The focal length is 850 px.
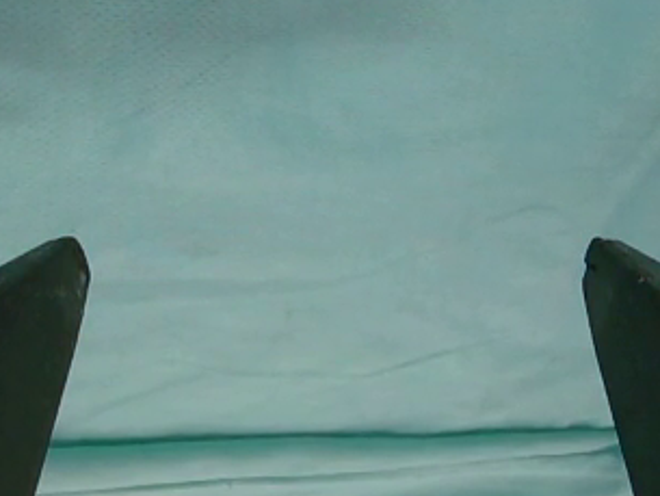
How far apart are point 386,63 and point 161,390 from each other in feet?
0.40

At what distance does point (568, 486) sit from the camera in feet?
1.22

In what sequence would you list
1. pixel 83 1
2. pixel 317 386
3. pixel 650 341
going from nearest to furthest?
pixel 650 341 → pixel 83 1 → pixel 317 386

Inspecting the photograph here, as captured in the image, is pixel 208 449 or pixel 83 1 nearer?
pixel 83 1

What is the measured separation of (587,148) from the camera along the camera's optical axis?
0.749ft

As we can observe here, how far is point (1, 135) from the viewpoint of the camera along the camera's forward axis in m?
0.18

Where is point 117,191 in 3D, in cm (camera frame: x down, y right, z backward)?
(-1.3, -4.9, -19.5)

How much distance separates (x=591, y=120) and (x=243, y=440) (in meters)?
0.15

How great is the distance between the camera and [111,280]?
0.710ft

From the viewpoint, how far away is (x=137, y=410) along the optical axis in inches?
10.21

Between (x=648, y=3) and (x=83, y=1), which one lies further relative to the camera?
(x=648, y=3)

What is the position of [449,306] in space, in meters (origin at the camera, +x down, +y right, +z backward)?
(0.018, 0.037, -0.265)

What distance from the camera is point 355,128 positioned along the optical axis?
20.0 centimetres

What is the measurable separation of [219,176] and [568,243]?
0.12 metres

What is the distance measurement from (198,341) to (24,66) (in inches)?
4.03

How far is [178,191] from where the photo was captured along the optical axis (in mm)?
200

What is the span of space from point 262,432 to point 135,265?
0.10 m

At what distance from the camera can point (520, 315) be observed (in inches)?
10.99

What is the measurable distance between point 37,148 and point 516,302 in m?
0.16

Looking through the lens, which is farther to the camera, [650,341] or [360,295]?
[360,295]

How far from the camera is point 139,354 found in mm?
241

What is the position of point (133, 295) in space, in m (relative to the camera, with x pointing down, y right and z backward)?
(0.012, -0.051, -0.222)

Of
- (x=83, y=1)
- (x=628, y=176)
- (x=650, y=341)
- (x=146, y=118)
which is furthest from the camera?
(x=628, y=176)
